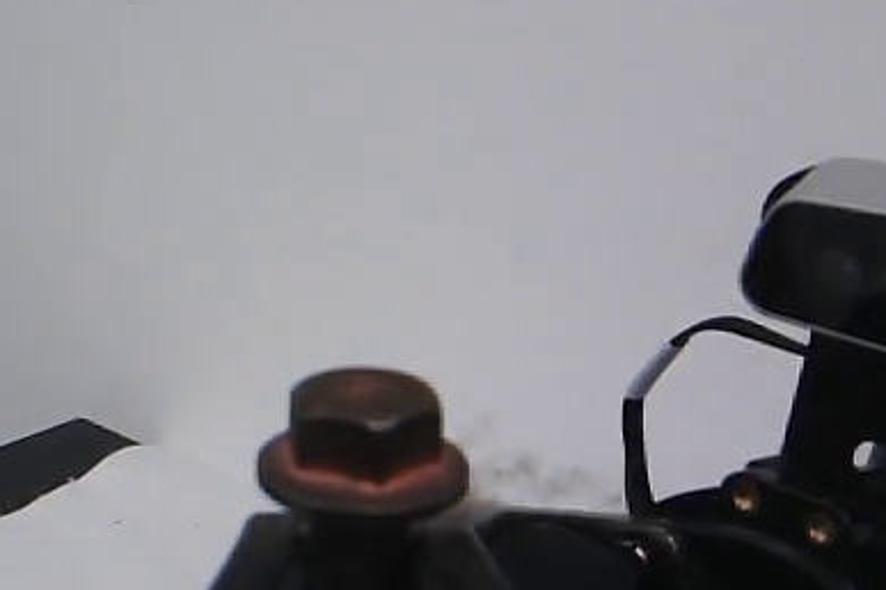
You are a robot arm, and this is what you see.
Q1. Give me the width of the rusty-brown steel hex-head bolt, please. Answer in meters. Tell me briefly.
A1. About 0.019 meters across.

Q2. If I'm looking through this camera, how far away is the rusty-brown steel hex-head bolt (meters)? Answer in a sentence.
A2. The camera is 0.105 meters from the rusty-brown steel hex-head bolt.

